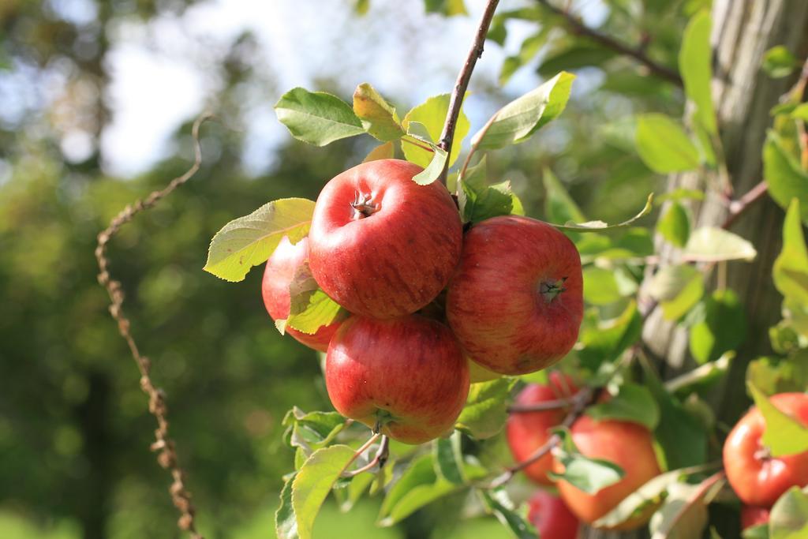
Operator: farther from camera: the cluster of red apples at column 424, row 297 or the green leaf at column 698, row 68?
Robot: the green leaf
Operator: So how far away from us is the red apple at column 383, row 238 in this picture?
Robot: 51.4 cm
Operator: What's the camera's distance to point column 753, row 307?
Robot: 86.0 cm
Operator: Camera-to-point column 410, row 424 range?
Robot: 54.5 cm
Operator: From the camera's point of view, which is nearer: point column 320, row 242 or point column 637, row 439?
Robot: point column 320, row 242
